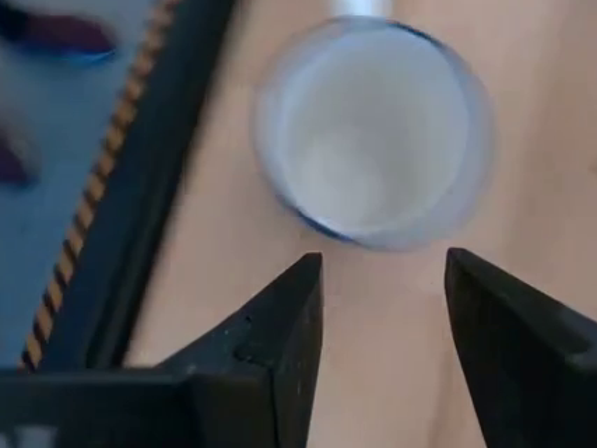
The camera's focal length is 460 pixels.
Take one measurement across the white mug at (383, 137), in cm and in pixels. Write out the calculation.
True size ≈ 15.4 cm
Edges: (280, 51), (472, 211)
Size in the image = √((472 − 280)² + (211 − 51)²) = 250 px
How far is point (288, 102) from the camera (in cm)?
17.4
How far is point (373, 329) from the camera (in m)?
0.264
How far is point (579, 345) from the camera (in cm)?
6.2
